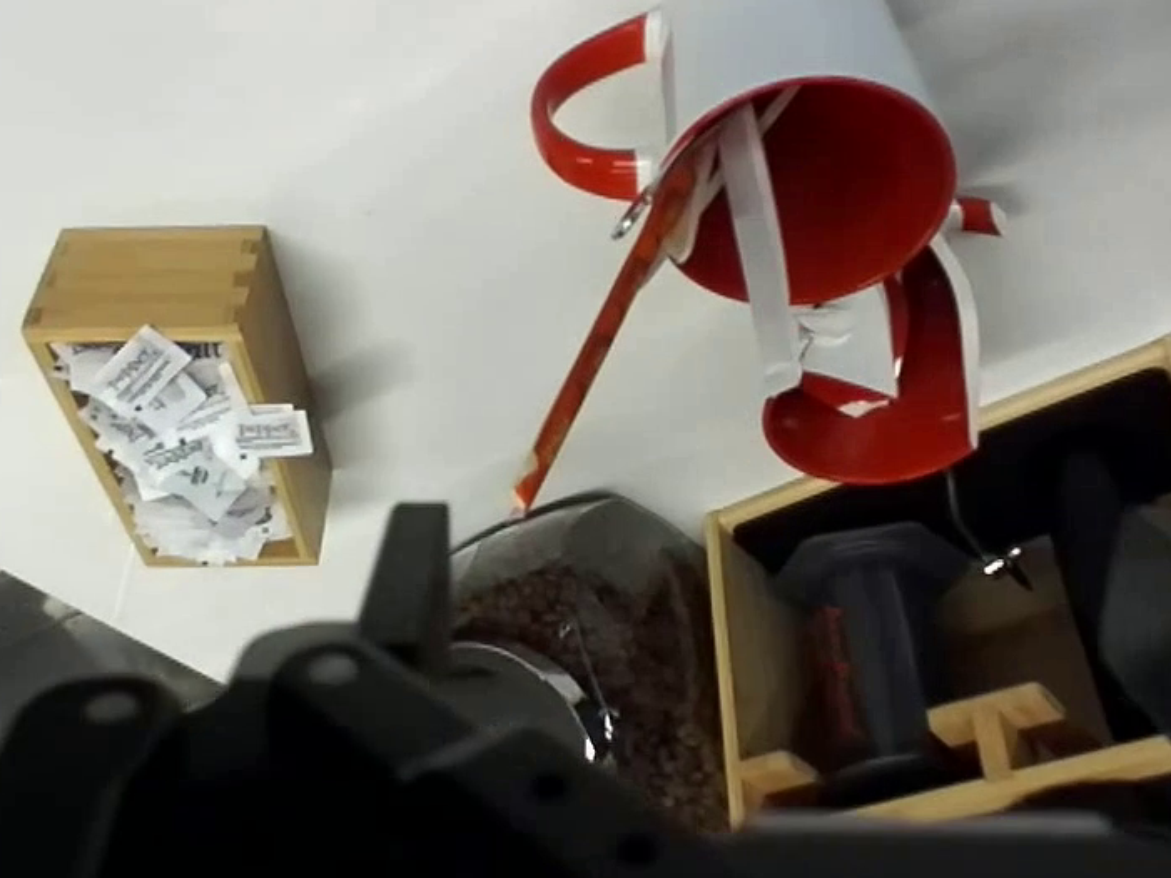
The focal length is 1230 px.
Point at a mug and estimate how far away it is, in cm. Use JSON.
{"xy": [770, 32], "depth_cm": 35.6}
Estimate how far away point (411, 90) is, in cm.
47.2
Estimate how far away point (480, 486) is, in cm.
67.3
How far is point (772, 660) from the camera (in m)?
0.652
